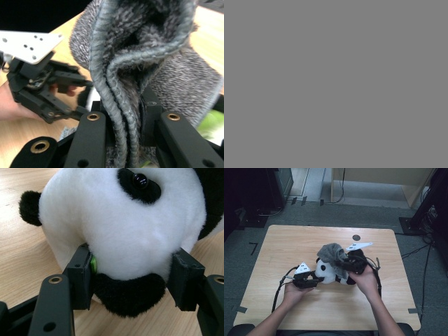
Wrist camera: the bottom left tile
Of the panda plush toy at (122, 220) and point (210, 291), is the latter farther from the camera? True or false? False
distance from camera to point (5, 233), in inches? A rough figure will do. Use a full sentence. Measured from the camera, point (5, 233) is 6in away.
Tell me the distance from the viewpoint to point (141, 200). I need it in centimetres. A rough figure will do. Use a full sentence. From the lens, point (141, 200) is about 8cm away.
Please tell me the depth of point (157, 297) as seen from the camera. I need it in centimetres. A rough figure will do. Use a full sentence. Point (157, 297) lies at roughly 8cm from the camera.
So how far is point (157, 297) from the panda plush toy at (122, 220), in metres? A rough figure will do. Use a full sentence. From point (157, 297) to the panda plush toy at (122, 220) it is 0.04m.
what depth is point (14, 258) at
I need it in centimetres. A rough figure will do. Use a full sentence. From the lens, point (14, 258) is about 15cm away.
